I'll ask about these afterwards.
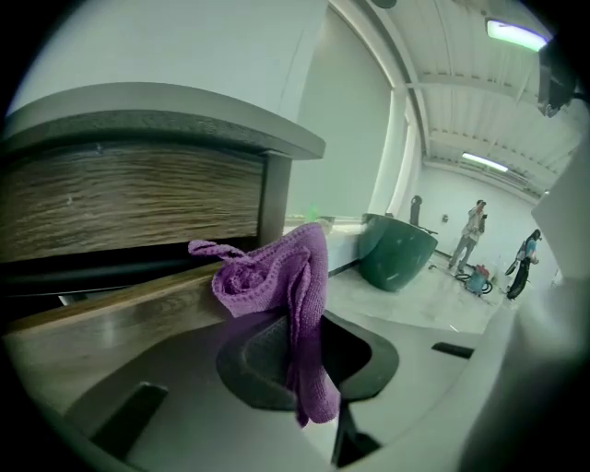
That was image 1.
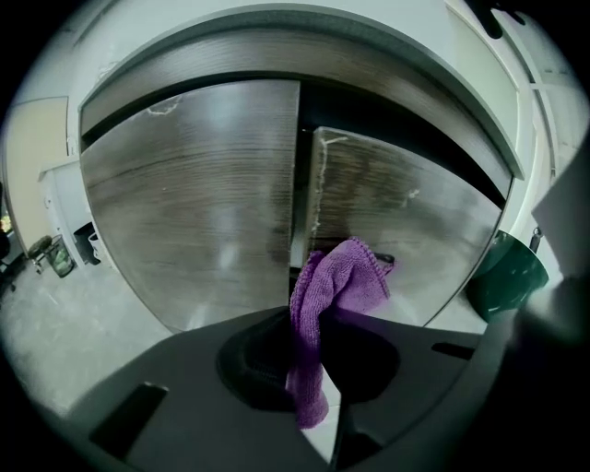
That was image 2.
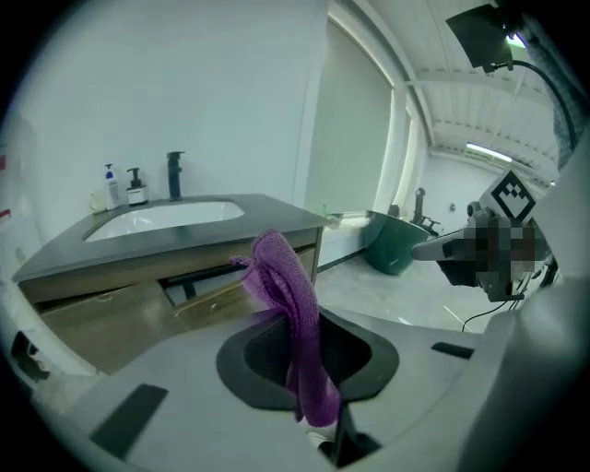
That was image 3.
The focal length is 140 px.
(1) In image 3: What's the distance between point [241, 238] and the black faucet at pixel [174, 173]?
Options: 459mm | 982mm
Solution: 459mm
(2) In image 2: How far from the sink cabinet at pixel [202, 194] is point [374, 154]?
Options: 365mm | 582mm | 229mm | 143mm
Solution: 143mm
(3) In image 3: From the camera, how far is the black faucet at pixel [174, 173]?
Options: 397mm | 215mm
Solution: 397mm
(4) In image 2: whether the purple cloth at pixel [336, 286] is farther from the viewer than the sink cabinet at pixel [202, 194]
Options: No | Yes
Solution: No
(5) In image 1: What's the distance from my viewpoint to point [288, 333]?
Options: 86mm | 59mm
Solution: 86mm
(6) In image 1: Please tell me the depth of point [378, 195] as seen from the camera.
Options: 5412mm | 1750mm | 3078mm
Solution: 1750mm
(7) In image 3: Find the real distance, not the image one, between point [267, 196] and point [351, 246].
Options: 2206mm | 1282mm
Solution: 1282mm
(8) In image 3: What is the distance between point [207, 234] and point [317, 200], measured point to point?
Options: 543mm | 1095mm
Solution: 1095mm
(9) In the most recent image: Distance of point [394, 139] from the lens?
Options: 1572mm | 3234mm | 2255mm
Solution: 1572mm
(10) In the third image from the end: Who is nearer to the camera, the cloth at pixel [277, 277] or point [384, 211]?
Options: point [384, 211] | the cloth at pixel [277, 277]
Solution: the cloth at pixel [277, 277]
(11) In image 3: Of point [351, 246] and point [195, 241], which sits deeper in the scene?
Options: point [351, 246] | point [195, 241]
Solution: point [351, 246]
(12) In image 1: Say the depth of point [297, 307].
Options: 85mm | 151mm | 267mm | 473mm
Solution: 85mm
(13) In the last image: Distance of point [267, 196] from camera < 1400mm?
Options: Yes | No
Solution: Yes
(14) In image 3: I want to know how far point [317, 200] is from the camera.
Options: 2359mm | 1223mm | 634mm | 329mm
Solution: 1223mm
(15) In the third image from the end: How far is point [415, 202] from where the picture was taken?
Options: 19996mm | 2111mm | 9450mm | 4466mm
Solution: 2111mm
